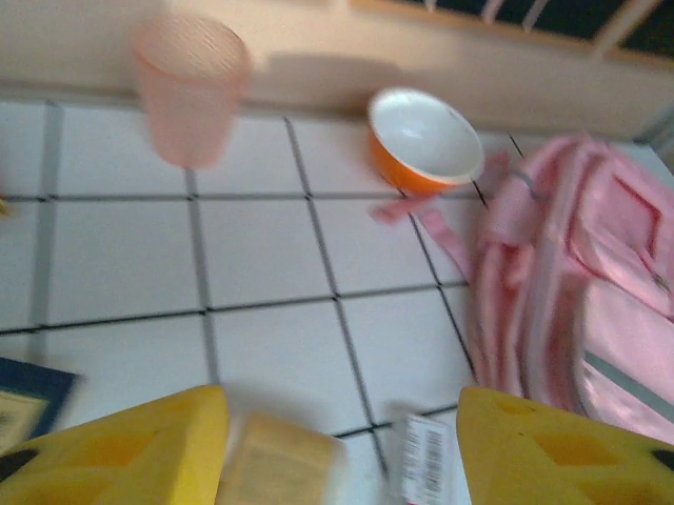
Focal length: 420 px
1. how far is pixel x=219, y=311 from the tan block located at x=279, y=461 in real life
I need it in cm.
11.6
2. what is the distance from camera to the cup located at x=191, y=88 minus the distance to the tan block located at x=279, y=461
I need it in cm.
6.5
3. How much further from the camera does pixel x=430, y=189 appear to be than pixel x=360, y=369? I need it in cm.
7.7
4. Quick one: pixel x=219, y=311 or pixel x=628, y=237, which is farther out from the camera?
pixel x=628, y=237
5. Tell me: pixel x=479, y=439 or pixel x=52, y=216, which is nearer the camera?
pixel x=479, y=439
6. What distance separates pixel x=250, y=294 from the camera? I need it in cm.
30.9
